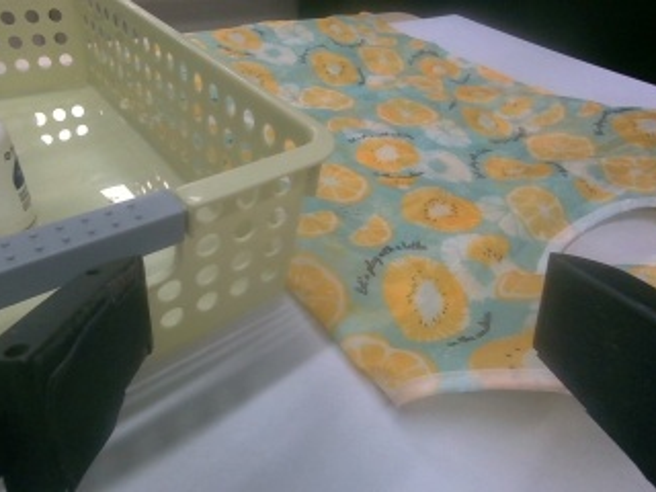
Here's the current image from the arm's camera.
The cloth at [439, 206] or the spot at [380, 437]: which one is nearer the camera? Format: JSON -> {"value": "spot at [380, 437]"}
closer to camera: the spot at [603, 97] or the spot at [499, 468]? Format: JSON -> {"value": "spot at [499, 468]"}
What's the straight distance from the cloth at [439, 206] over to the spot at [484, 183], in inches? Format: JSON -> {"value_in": 2.1}
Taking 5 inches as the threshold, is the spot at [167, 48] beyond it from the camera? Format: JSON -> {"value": true}
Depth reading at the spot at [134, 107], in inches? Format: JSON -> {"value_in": 11.3}
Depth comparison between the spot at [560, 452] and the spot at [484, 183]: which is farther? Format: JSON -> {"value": "spot at [484, 183]"}
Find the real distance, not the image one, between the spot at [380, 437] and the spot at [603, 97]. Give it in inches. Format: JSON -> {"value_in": 19.0}
